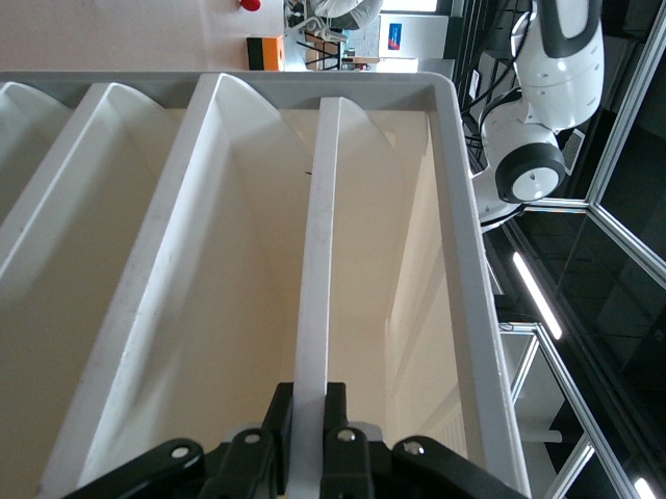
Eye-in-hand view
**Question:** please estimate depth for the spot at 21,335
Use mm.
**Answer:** 171 mm

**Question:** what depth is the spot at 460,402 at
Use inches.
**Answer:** 6.2 in

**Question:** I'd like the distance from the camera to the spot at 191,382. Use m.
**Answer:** 0.198 m

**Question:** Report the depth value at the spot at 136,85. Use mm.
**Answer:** 239 mm

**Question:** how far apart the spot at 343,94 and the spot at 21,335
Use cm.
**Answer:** 20.3 cm

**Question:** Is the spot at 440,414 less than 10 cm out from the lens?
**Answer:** no

